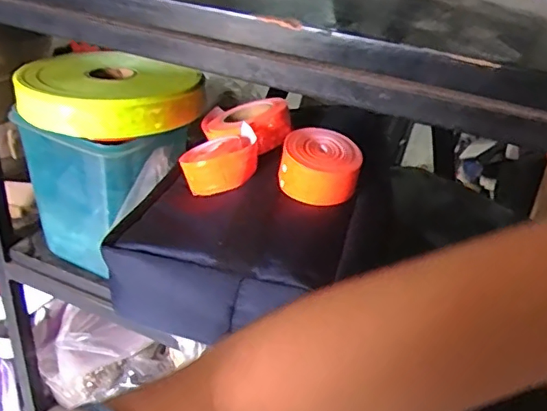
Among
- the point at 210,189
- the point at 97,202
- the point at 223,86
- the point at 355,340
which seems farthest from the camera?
the point at 223,86

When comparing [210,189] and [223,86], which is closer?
[210,189]

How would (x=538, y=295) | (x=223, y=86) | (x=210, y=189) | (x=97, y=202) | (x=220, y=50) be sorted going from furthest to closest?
(x=223, y=86) > (x=97, y=202) > (x=210, y=189) > (x=220, y=50) > (x=538, y=295)

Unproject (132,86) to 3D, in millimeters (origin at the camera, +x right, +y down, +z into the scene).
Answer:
(-116, -98, 439)

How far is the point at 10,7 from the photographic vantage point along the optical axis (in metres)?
0.367

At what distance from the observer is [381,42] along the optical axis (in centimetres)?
29.9

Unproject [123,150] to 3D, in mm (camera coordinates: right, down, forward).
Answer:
(-116, -42, 412)

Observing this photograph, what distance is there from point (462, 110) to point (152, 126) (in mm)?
225

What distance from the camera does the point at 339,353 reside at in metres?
0.210

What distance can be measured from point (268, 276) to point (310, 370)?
9.2 centimetres

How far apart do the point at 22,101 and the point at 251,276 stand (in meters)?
0.243

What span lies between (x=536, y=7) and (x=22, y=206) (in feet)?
1.629

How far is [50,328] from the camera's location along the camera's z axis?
26.67 inches

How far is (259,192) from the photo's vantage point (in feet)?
1.201

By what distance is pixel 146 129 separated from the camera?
0.408m

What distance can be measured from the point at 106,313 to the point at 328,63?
322 millimetres

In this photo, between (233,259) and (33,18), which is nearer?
(233,259)

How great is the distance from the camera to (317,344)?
21.6cm

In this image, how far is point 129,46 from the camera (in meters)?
0.362

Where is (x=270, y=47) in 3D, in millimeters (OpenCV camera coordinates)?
(-2, -94, 322)

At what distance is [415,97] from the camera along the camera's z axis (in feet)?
1.002

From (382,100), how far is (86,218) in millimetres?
280
